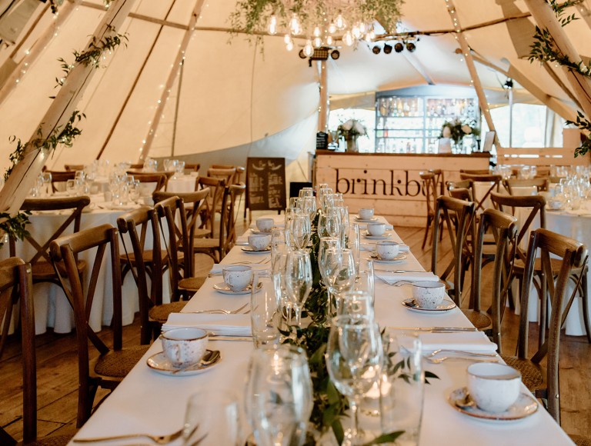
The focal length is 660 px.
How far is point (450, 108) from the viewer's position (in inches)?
587

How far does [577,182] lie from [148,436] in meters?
4.27

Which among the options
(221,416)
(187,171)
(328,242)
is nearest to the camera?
(221,416)

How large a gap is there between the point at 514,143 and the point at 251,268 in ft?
41.3

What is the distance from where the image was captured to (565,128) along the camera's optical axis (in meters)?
10.2

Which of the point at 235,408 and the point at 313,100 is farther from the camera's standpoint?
the point at 313,100

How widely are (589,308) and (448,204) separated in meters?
1.34

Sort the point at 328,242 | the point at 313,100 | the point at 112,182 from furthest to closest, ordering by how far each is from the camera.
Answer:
the point at 313,100 > the point at 112,182 > the point at 328,242

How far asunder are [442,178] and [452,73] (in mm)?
5610

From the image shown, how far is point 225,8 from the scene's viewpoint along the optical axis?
10430mm

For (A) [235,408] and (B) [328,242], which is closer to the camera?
(A) [235,408]

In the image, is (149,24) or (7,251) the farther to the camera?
(149,24)

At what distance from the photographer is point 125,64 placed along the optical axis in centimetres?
962

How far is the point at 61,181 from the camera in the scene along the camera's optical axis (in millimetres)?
6121

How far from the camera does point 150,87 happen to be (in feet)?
34.2

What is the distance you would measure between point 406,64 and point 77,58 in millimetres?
10307

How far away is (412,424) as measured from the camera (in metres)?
0.95

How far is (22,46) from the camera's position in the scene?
7.23 meters

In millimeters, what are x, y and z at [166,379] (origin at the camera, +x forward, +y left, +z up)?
(1437, 280, -341)

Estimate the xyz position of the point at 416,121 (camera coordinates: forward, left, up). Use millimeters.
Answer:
(15133, -2776, 2318)

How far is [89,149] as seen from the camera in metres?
9.89

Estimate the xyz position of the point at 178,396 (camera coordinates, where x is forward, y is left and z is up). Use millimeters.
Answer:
(1350, 240, -354)

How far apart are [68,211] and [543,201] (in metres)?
3.03
